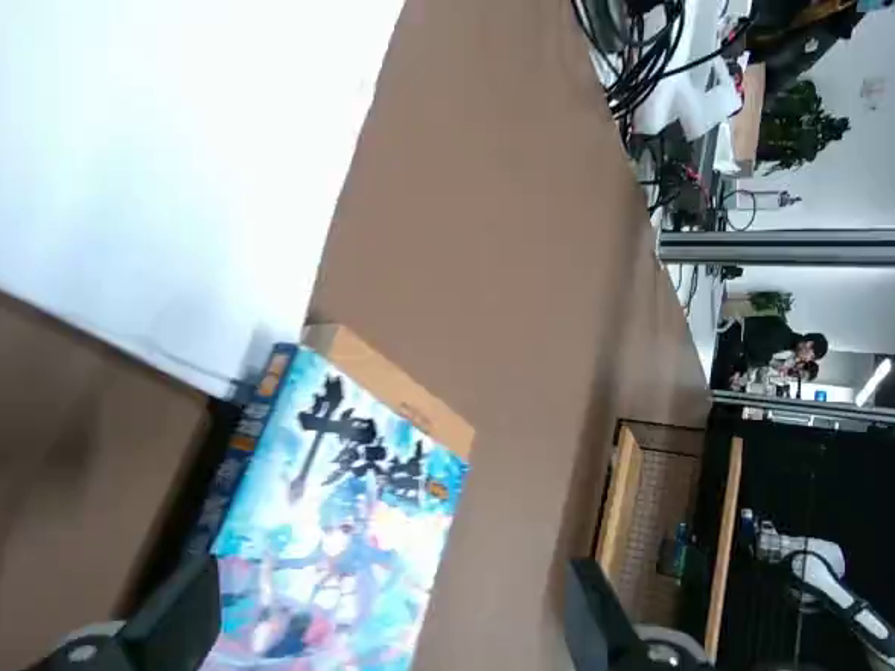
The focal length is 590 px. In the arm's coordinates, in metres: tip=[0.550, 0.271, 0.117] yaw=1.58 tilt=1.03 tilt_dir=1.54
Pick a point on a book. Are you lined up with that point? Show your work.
Book: at (324, 524)
Going straight down, the gripper lands at: (144, 487)
Error right in the image ~ 0.058 m
Error up in the image ~ -0.028 m
Image right, in the arm's axes = (cos(yaw), sin(yaw)) = (cos(1.58), sin(1.58)) = (-0.009, 1.000)
Image up, in the arm's axes = (-sin(yaw), cos(yaw)) = (-1.000, -0.009)
Move = error right * image right + error up * image up = 0.058 * (-0.009, 1.000) + (-0.028) * (-1.000, -0.009) = (0.027, 0.058) m
Target = tip + move = (0.550, 0.271) + (0.027, 0.058) = (0.577, 0.329) m
Length of the move = sqrt(0.027**2 + 0.058**2) = 0.064 m
Lined up (within 0.02 m)? 0.064 >= 0.02, so no
